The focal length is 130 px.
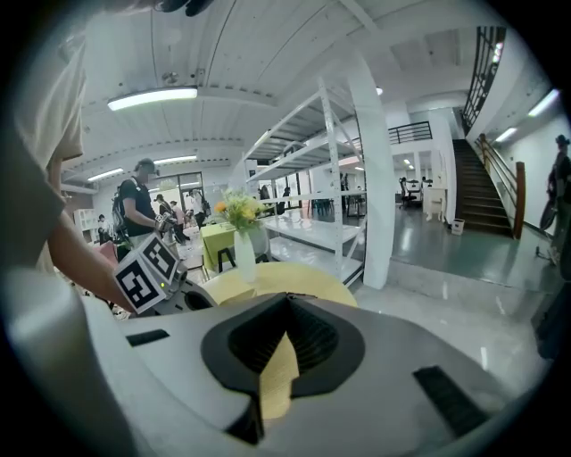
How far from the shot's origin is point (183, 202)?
410.3 cm

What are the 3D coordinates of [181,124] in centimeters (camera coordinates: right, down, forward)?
(-214.2, -204.2, 193.7)

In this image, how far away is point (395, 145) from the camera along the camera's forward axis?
4332 mm

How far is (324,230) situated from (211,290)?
1.26m

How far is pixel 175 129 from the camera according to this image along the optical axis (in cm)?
202.0

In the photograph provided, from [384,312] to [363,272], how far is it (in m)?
0.61

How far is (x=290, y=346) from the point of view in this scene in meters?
0.24

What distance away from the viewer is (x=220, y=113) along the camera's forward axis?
6.678ft

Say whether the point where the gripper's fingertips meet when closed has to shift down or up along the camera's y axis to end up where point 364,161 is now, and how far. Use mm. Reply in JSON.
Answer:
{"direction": "up", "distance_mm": 650}

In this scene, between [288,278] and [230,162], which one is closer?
[288,278]

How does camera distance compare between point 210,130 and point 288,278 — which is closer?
point 288,278

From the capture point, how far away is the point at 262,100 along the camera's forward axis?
1.76 metres

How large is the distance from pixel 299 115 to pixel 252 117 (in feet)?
6.49

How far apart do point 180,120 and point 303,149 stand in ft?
8.77

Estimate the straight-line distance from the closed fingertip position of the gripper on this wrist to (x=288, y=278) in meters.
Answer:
0.45

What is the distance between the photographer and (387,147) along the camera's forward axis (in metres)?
0.96

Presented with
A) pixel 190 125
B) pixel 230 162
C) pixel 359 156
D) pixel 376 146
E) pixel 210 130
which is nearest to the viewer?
pixel 376 146

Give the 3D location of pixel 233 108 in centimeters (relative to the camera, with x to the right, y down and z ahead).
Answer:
(-100.1, -218.9, 196.8)

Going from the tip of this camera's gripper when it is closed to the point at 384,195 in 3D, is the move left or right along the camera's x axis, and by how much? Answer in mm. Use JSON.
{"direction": "right", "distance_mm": 886}

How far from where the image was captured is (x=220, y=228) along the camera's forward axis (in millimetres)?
1424

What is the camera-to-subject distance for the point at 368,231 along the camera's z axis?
1.22 metres

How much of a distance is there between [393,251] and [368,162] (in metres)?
1.07

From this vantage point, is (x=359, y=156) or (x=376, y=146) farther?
(x=359, y=156)

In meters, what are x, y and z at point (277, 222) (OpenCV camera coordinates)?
(-0.141, -0.029, 2.224)

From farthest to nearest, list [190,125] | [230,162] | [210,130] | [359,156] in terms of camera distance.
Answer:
[230,162], [210,130], [190,125], [359,156]

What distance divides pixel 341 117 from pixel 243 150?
11.298 ft

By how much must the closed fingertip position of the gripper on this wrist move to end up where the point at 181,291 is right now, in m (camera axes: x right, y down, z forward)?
(-0.167, 0.059, 0.070)
